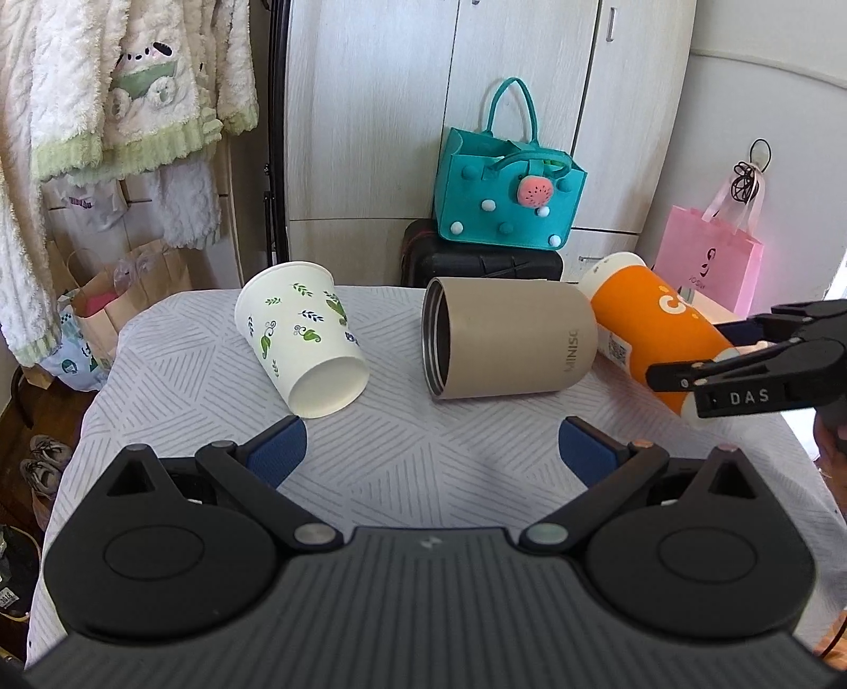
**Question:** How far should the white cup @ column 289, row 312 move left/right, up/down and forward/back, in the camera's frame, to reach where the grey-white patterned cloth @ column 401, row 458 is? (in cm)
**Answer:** right by 6.3 cm, down by 8.1 cm, back by 0.1 cm

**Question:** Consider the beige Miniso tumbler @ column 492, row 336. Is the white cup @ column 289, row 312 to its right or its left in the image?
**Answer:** left

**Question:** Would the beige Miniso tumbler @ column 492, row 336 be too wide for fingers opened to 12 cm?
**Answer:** no

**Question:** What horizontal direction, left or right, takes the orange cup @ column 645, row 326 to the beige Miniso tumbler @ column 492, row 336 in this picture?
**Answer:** left

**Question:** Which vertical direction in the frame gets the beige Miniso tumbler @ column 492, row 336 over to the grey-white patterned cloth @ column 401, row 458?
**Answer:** down

